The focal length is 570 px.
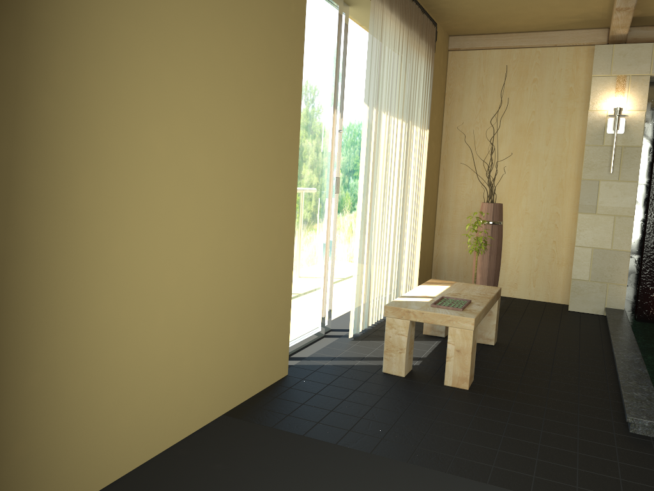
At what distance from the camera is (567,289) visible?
561 cm

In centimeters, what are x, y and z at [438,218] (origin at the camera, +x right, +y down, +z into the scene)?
(120, -20, 609)

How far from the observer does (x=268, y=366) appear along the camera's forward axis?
297 cm

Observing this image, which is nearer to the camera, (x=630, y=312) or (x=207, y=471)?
(x=207, y=471)

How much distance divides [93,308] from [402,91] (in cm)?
330

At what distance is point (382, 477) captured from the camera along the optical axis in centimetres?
214

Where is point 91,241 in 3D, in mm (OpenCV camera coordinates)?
(-755, 14, 1811)

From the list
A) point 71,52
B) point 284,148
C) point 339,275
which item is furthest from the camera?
point 339,275

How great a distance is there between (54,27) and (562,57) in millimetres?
5057

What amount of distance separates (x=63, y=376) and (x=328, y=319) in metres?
2.53

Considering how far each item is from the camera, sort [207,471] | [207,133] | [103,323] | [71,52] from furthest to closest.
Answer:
[207,133] → [207,471] → [103,323] → [71,52]

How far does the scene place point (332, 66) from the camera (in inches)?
148

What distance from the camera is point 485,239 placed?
5.00 meters

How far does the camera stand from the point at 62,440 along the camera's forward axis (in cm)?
178

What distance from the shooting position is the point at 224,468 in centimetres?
214

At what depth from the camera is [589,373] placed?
352 centimetres

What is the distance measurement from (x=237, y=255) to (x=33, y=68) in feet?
4.06

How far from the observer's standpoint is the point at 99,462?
6.35 feet

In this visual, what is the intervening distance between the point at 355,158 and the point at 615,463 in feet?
20.6

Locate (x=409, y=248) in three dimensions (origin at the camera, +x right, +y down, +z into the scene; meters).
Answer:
(0.74, 0.10, 5.10)

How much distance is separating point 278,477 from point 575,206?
14.7ft

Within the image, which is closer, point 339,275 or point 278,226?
point 278,226

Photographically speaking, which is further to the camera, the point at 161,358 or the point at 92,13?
the point at 161,358
